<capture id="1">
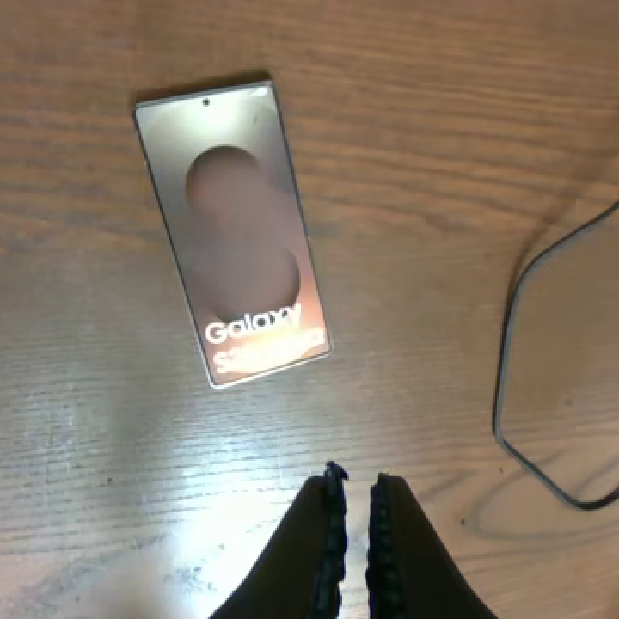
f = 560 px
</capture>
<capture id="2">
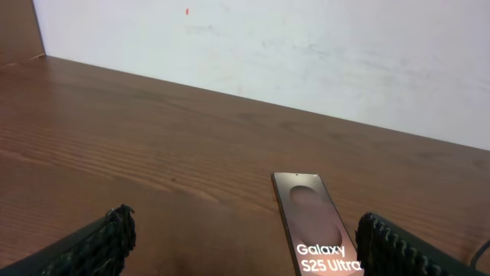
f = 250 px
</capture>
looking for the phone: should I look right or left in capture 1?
left
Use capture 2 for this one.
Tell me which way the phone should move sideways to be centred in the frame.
left
